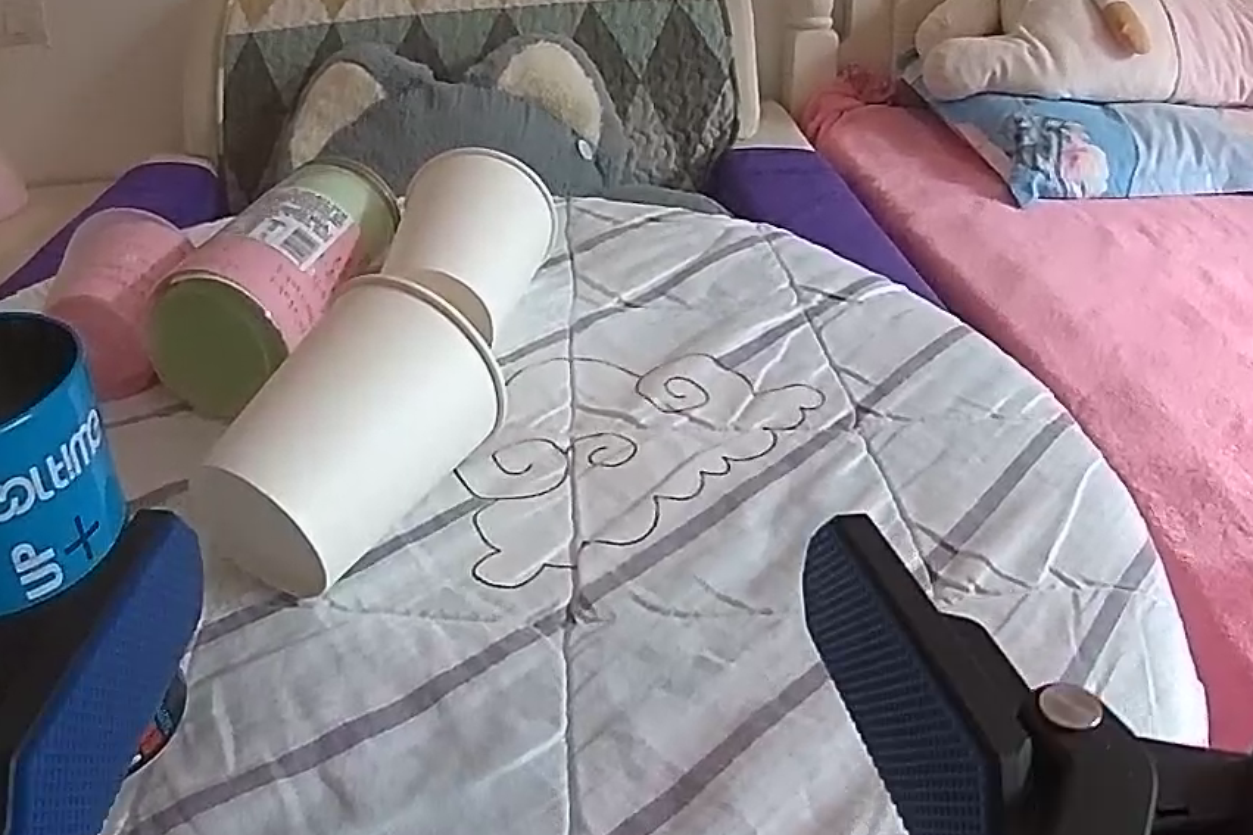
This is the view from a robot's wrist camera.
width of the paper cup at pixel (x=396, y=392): 6 centimetres.
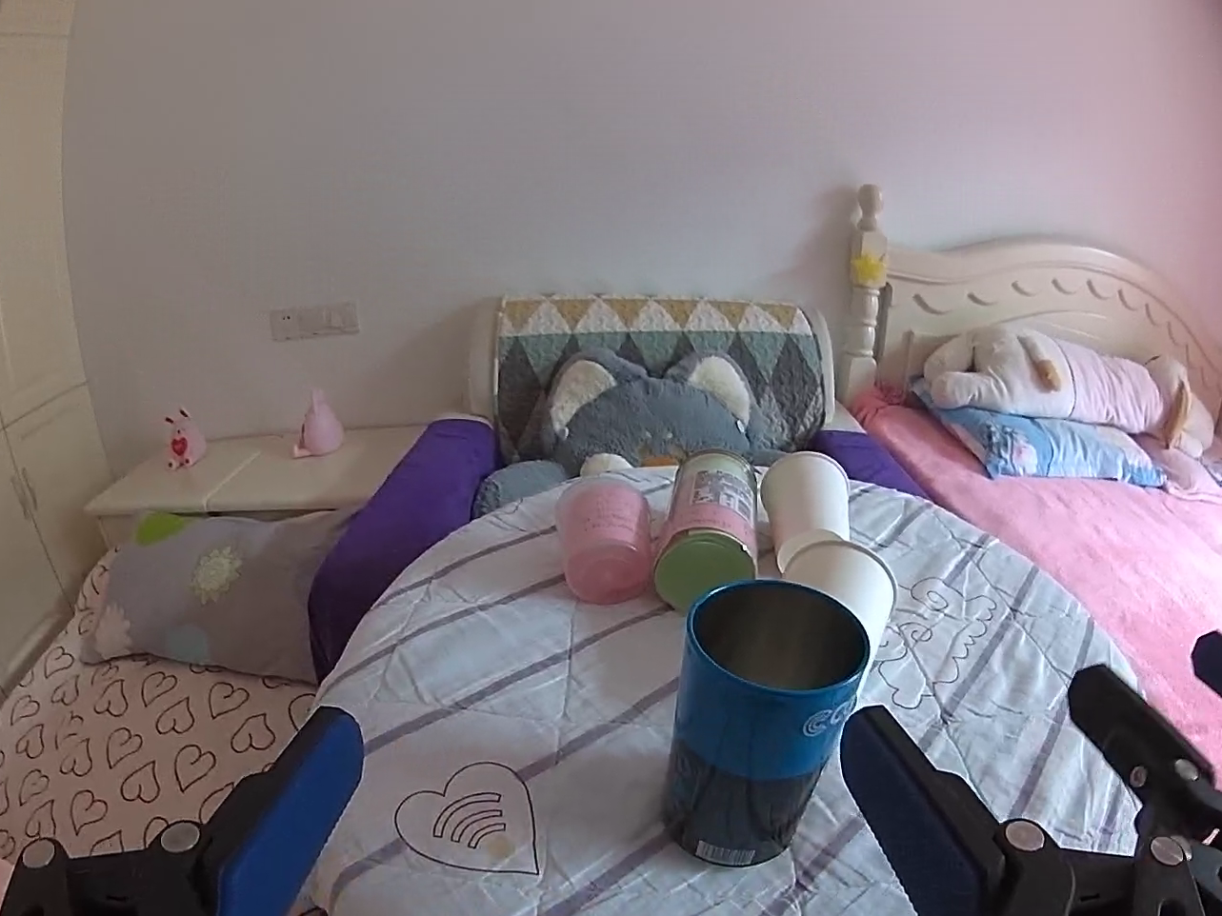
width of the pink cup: 6 centimetres.
